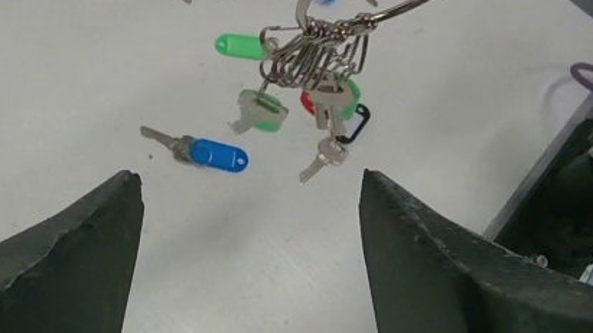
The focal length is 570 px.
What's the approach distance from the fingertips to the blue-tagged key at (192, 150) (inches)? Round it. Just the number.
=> 7
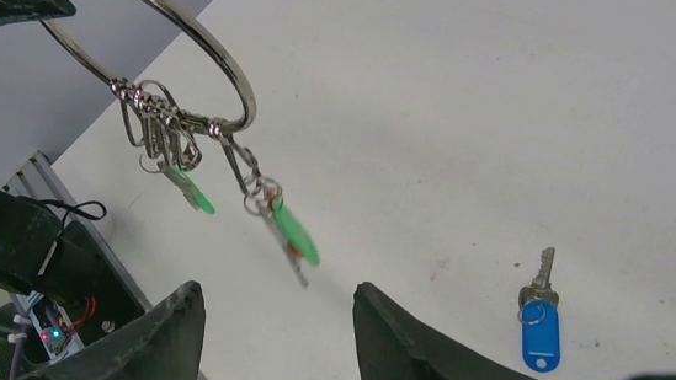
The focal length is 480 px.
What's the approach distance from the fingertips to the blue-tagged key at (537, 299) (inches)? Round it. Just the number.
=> 4
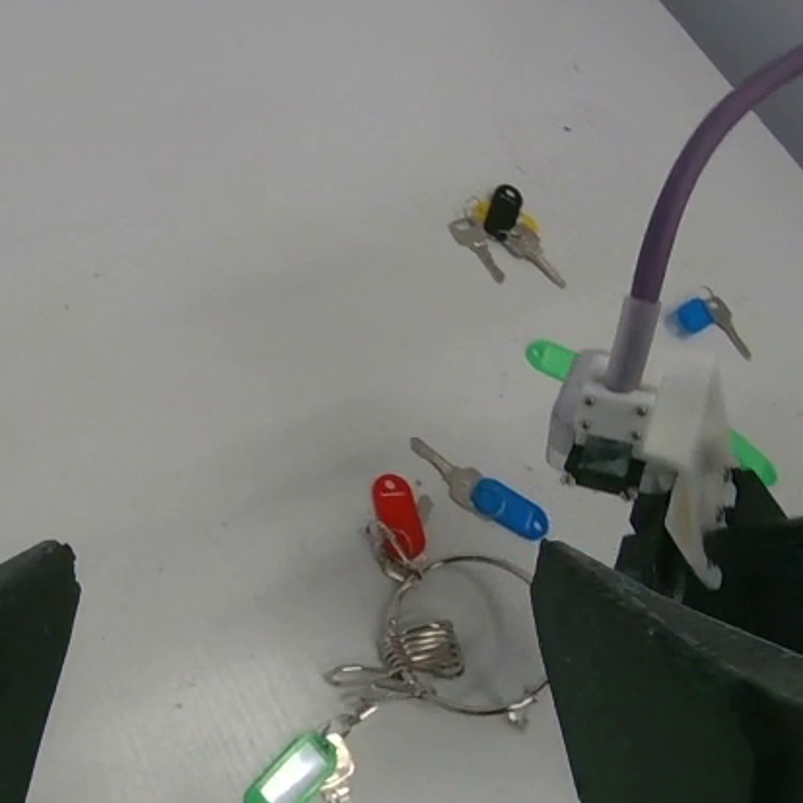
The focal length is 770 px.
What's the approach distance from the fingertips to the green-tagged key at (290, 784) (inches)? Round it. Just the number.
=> 1
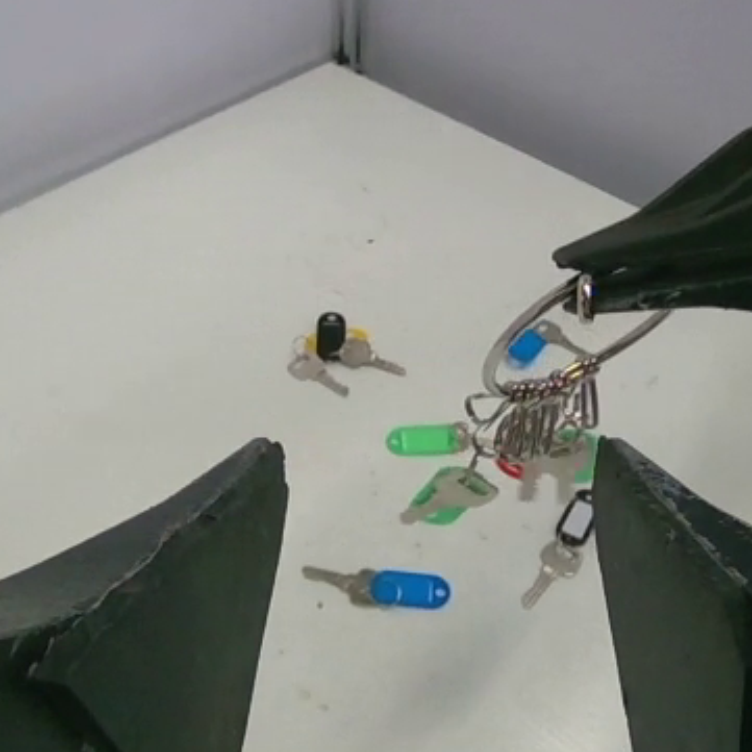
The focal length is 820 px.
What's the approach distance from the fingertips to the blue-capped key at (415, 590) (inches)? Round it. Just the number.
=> 5
